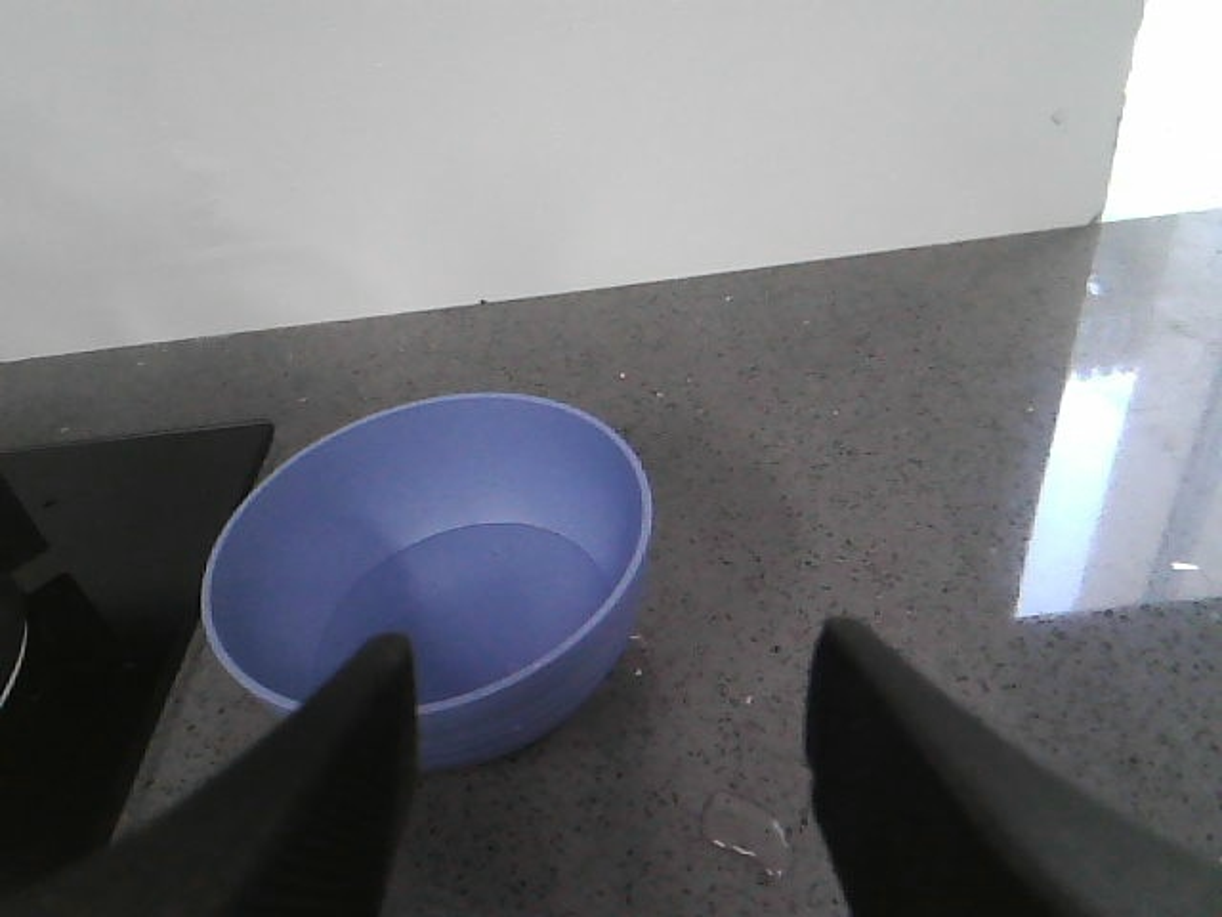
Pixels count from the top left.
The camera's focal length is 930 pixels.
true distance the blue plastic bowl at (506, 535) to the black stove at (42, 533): 22.7 centimeters
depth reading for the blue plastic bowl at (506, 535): 39.4 centimeters
